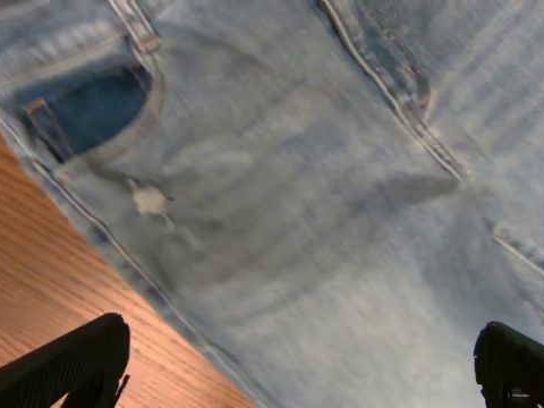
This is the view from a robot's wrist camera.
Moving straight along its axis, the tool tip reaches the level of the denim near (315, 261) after 5.6 in.
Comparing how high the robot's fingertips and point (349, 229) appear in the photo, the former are lower.
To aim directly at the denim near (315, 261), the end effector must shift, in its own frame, down.
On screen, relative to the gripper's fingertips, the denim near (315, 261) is higher.
